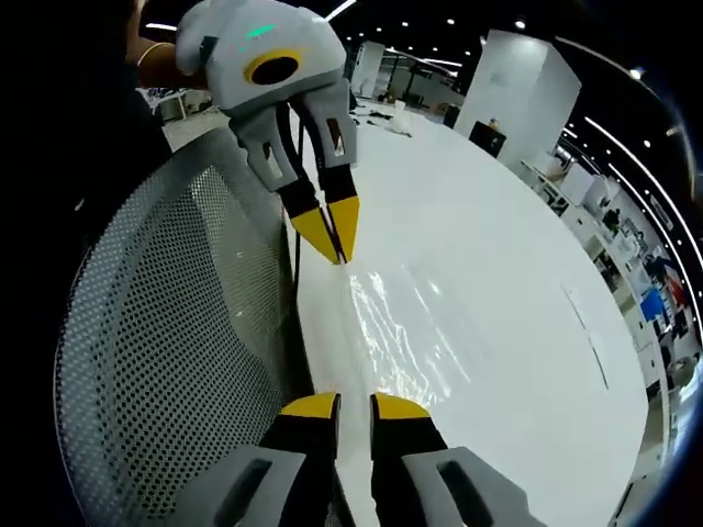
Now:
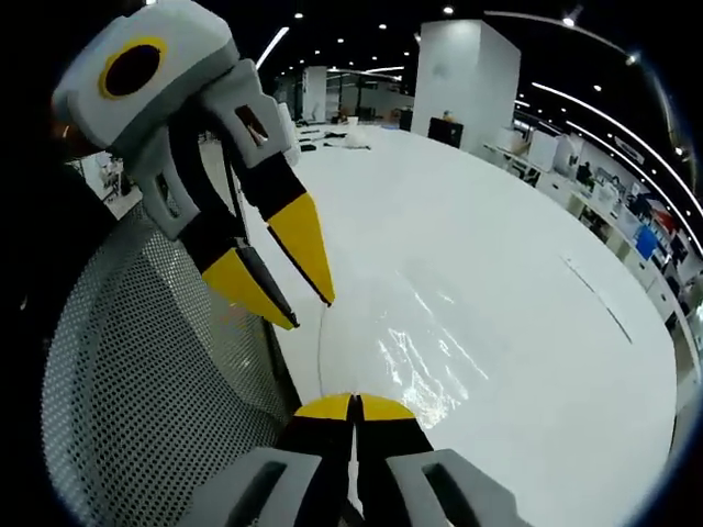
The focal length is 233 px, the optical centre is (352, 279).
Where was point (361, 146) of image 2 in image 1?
[403, 132]
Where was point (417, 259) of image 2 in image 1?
[432, 258]
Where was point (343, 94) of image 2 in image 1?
[394, 76]
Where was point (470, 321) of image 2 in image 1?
[465, 327]
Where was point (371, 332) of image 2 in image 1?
[375, 313]
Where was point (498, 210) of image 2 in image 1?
[518, 230]
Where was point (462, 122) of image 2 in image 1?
[506, 134]
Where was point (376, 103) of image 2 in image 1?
[425, 92]
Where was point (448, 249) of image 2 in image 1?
[462, 256]
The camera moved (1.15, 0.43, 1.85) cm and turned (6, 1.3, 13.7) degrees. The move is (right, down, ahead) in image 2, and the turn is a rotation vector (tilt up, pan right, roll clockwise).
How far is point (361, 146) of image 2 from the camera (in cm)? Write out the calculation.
In image 1: (403, 132)
Lens distortion: too large to triangulate
Depth ≈ 79.2 cm
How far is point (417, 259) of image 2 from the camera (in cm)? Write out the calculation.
In image 1: (432, 258)
Lens distortion: small
With the camera's turn undone = (432, 258) rotated by (-6, -1.3, -13.7) degrees = (421, 265)
Shift in y = 265 - 259 = 6 px, too small to triangulate
Depth ≈ 31.5 cm
